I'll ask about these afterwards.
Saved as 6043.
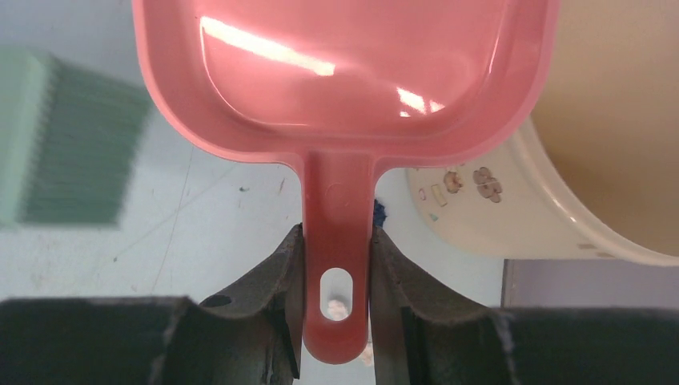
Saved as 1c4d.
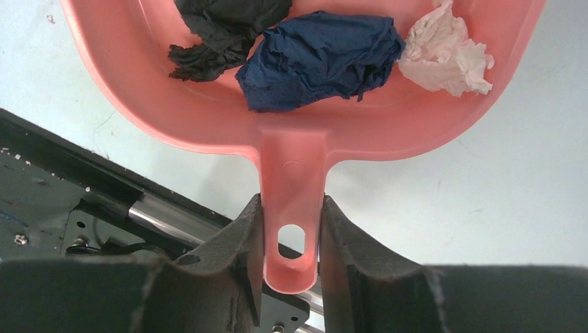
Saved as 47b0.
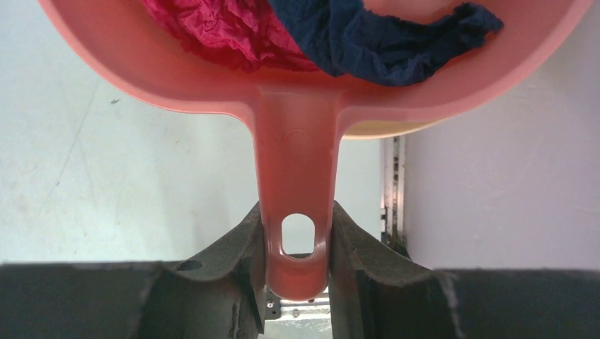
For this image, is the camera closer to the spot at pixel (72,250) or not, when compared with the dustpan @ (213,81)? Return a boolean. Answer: false
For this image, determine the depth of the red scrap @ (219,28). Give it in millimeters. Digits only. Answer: 99
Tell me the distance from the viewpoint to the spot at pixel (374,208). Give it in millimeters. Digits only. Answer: 458
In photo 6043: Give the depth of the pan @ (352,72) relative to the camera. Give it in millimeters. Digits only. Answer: 136
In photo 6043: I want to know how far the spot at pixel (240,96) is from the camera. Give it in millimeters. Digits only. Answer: 136
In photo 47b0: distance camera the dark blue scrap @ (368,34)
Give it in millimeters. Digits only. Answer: 93
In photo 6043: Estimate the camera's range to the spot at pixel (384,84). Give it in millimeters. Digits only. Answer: 137
